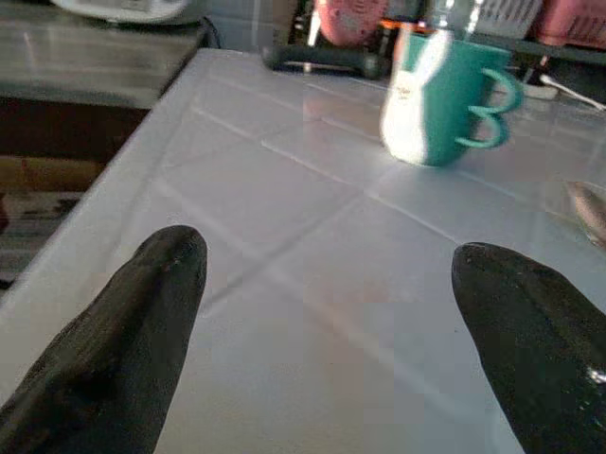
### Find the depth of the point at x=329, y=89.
52.3 cm

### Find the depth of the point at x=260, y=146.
32.3 cm

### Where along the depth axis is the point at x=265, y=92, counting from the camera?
46.6 cm

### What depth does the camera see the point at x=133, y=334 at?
6.1 cm

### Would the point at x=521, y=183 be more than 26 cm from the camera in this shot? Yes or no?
yes

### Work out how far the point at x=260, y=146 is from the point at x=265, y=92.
17.4 cm

